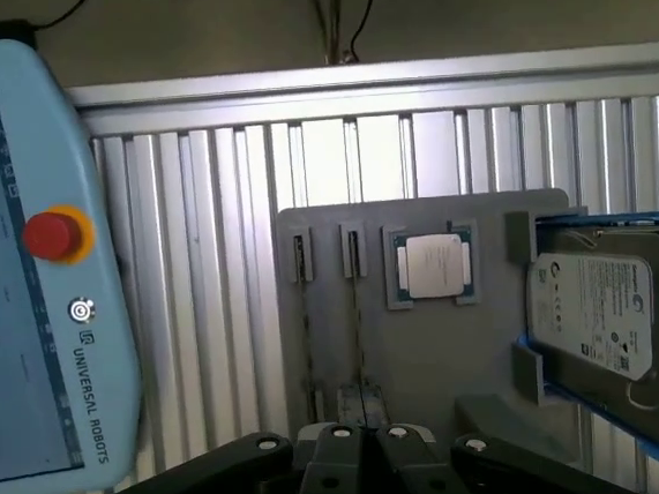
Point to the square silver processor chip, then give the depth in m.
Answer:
[435,266], 0.309 m

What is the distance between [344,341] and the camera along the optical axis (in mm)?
322

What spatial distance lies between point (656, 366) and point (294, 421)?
8.94 inches

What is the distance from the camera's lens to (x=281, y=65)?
3.739 ft

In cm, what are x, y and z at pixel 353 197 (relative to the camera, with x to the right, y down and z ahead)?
(1.7, -3.5, 33.1)

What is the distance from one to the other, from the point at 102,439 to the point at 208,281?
0.125 meters

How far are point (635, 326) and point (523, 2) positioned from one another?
1174 millimetres

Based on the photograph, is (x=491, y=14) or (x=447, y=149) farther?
(x=491, y=14)

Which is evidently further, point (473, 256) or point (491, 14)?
point (491, 14)

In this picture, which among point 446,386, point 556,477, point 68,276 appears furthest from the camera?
point 446,386

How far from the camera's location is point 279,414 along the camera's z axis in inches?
13.00

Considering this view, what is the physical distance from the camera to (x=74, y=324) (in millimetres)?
288

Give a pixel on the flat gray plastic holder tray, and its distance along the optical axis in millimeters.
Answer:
(440, 358), 324 millimeters

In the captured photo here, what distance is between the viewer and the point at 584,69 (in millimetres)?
330

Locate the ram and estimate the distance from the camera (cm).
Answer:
[357, 322], 32.0 cm

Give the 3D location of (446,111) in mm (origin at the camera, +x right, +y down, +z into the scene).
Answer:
(84, -97, 329)

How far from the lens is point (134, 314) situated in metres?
0.328

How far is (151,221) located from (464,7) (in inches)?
43.00

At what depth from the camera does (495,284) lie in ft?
1.059

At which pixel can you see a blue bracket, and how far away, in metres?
(616, 219), 0.225 metres

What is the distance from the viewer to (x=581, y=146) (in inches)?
13.04
